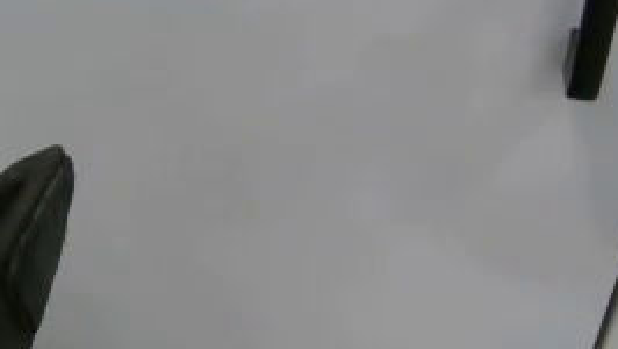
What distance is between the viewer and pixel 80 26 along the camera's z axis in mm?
319

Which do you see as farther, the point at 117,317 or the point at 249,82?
the point at 117,317

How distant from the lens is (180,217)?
38.3cm

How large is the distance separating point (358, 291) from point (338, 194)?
66 mm

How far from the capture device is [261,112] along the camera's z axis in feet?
1.09

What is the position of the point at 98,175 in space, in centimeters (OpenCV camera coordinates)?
(-10.3, 0.1, 37.4)

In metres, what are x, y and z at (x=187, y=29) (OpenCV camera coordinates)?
(-0.050, -0.059, 0.310)

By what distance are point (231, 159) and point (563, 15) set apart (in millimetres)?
157

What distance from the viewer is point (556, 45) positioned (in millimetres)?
293

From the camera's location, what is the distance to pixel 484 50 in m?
0.30

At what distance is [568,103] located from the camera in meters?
0.31

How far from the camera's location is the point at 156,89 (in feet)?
1.09

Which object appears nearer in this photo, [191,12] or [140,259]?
[191,12]

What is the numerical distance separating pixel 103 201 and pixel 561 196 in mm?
221

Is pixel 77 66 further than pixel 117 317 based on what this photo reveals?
No

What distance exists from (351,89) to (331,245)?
9.3cm

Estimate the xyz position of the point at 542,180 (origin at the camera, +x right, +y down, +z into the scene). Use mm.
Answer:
(102, 3, 332)

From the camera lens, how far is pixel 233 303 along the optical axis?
419 millimetres

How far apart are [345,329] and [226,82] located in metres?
0.16

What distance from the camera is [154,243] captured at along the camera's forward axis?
39.9 cm

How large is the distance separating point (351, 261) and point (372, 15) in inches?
5.43
